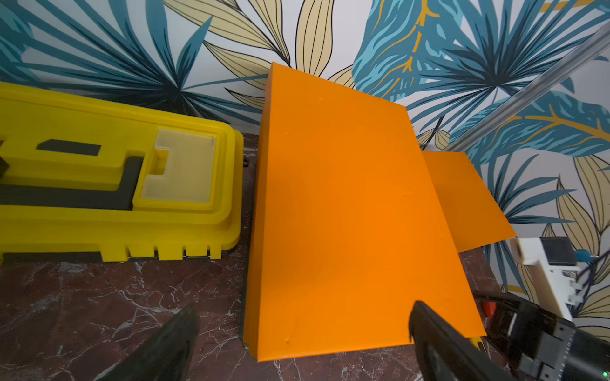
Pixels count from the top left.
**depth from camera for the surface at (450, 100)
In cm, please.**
60.7 centimeters

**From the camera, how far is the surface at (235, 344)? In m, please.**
0.343 meters

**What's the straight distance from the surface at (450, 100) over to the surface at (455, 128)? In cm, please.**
14.7 centimeters

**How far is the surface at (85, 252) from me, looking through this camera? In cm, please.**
22.5 centimeters

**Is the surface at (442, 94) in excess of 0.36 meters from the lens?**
yes

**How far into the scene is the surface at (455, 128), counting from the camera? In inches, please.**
28.1 inches

